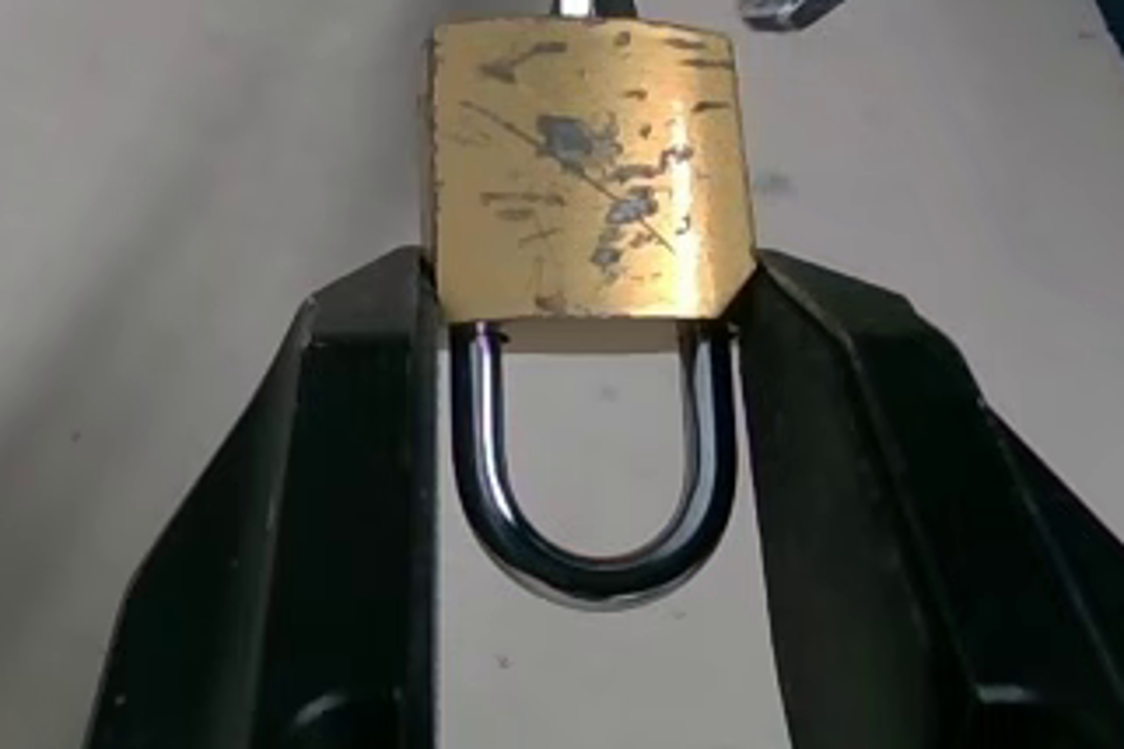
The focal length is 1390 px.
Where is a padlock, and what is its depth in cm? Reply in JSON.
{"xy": [590, 173], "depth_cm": 9.0}
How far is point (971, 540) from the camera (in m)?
0.067
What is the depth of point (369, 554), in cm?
6.7
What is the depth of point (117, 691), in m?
0.063
